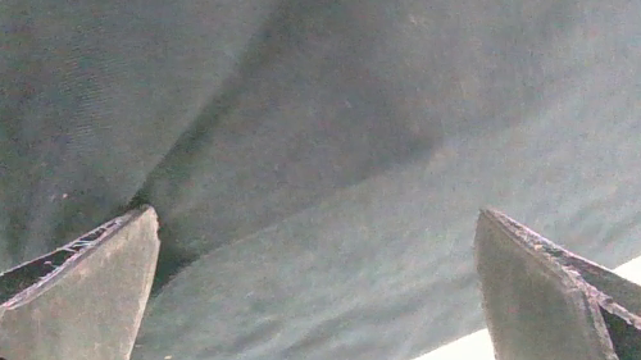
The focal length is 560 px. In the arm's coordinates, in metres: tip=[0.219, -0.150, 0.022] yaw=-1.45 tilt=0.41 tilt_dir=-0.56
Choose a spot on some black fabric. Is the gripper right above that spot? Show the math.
Black fabric: at (317, 42)
Going straight down, the gripper lands at: (304, 200)
Error right in the picture ≈ 0.004 m
Error up in the picture ≈ 0.045 m
Picture right, in the arm's axes = (cos(yaw), sin(yaw)) = (cos(-1.45), sin(-1.45)) = (0.121, -0.993)
Picture up, in the arm's axes = (-sin(yaw), cos(yaw)) = (0.993, 0.121)
Move = error right · picture right + error up · picture up = 0.004 · (0.121, -0.993) + 0.045 · (0.993, 0.121) = (0.045, 0.001) m
Goal = tip + move = (0.219, -0.150) + (0.045, 0.001) = (0.264, -0.149) m
Distance to move = √(0.045² + 0.001²) = 0.045 m
Lined up (within 0.02 m)? 0.045 ≥ 0.02, so no
